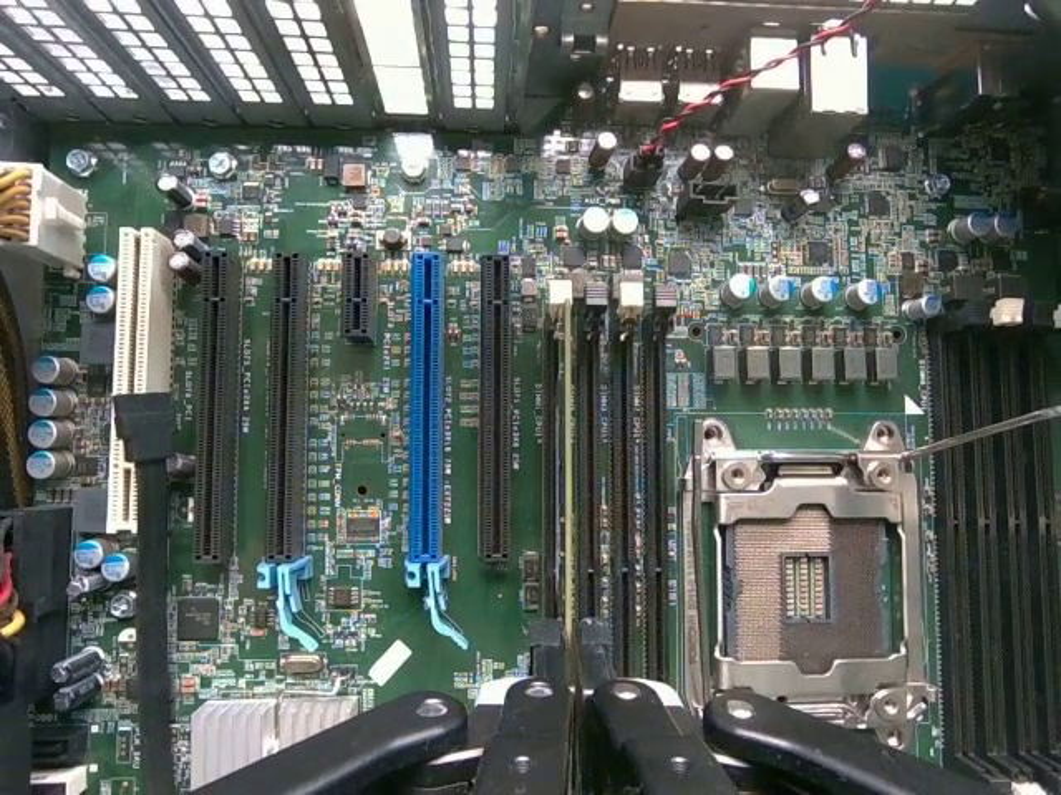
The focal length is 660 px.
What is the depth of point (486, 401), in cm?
19.7
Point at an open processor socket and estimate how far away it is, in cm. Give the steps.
Position in the image: (806, 580)
Edge pixels: (709, 586), (920, 578)
Size in pixels = sqrt((920 - 709)**2 + (586 - 578)**2) = 211 px
True size ~ 6.7 cm
Distance from the camera = focal length * true size / size in pixels = 660 * 6.7 / 211 = 21.0 cm
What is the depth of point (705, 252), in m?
0.208
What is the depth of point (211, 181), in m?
0.200
